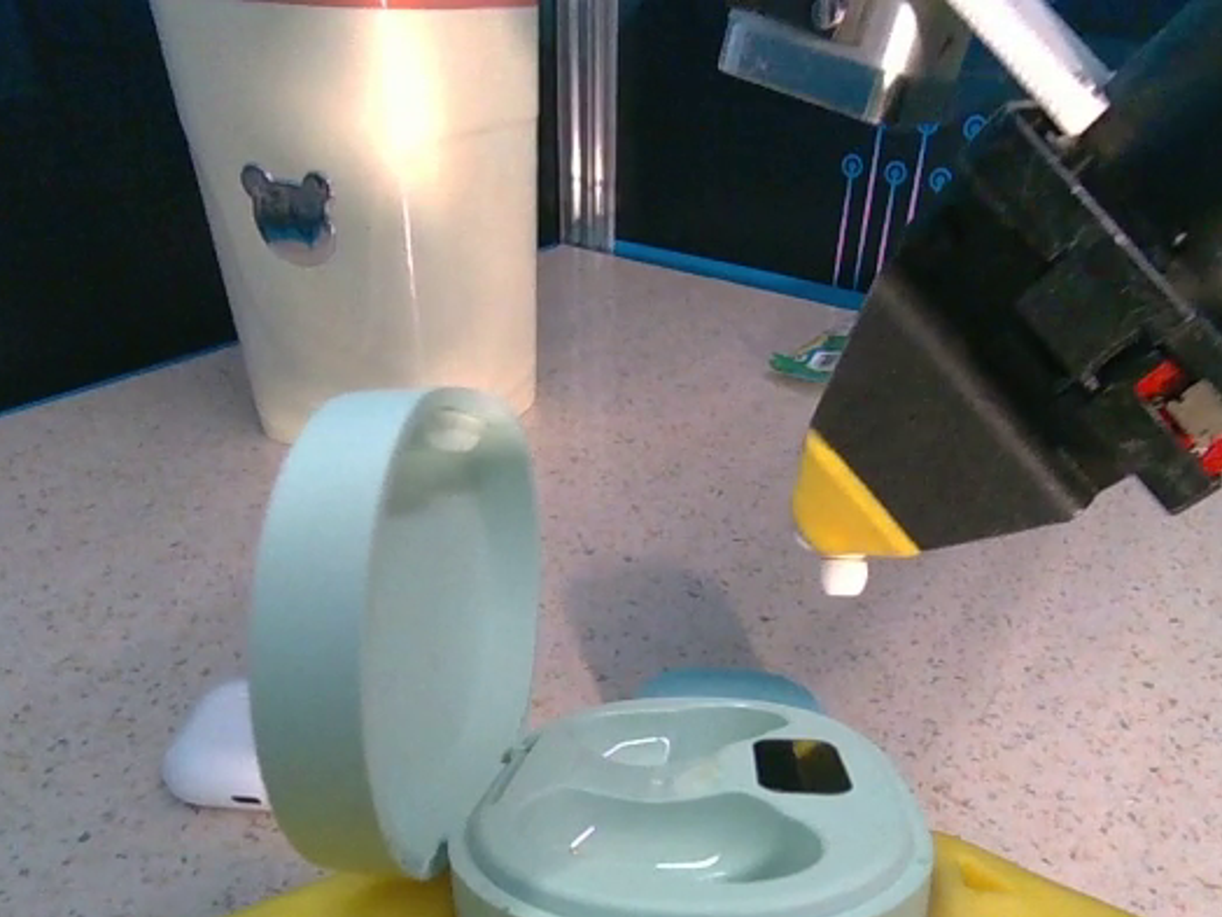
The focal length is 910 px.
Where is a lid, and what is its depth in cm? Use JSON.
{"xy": [397, 561], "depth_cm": 7.7}
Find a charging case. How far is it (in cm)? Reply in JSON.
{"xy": [612, 841], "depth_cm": 6.8}
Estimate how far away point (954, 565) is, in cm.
39.7
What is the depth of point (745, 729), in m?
0.094
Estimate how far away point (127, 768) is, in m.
0.277
